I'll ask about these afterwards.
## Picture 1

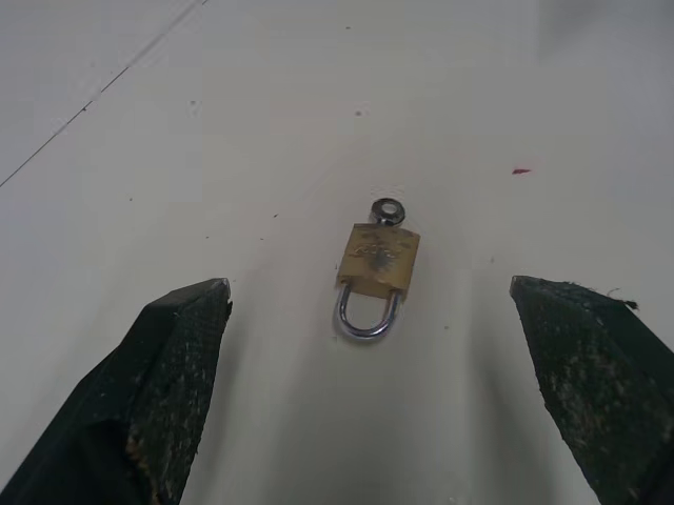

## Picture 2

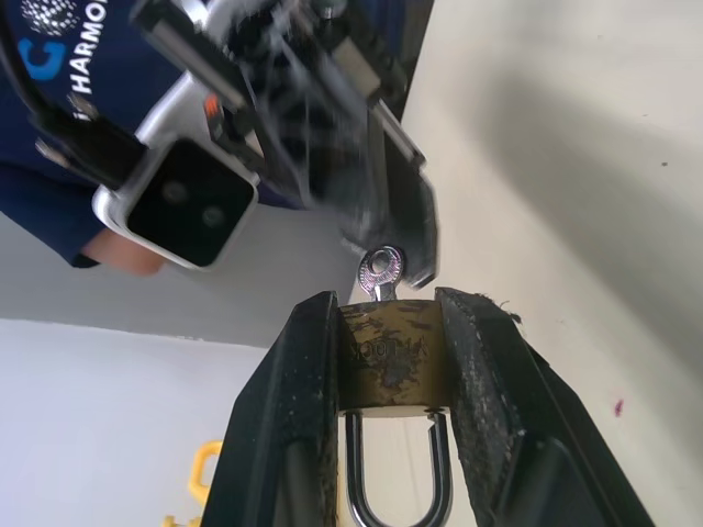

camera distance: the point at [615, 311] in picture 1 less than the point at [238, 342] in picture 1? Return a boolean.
true
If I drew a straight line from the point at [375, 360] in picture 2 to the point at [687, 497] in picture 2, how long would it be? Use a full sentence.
As the crow flies, the point at [375, 360] in picture 2 to the point at [687, 497] in picture 2 is 11.7cm.
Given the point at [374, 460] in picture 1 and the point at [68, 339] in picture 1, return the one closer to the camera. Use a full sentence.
When the point at [374, 460] in picture 1 and the point at [68, 339] in picture 1 are compared by distance to the camera, the closer is the point at [374, 460] in picture 1.
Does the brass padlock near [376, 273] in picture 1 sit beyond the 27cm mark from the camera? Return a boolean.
false
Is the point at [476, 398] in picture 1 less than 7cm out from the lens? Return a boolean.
false
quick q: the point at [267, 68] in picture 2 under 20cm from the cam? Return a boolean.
true
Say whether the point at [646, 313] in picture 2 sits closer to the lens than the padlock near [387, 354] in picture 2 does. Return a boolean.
false
